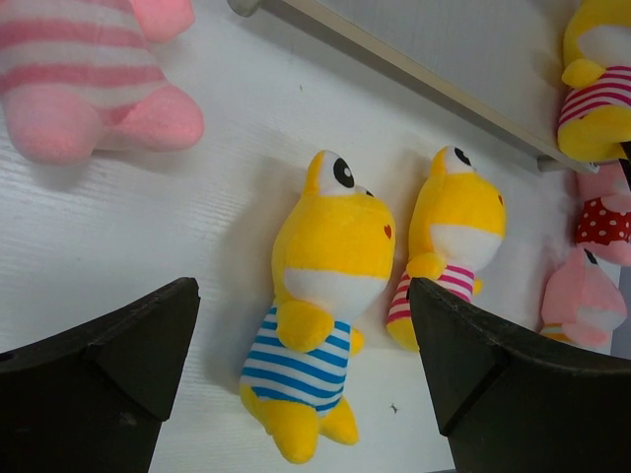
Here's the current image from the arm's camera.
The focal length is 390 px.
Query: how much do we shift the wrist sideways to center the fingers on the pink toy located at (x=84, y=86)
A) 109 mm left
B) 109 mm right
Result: A)
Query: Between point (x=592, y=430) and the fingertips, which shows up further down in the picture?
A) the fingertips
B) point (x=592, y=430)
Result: B)
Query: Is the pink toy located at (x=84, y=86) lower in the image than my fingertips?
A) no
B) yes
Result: A)
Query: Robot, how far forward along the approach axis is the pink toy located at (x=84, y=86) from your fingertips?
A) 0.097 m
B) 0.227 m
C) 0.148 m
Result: A)
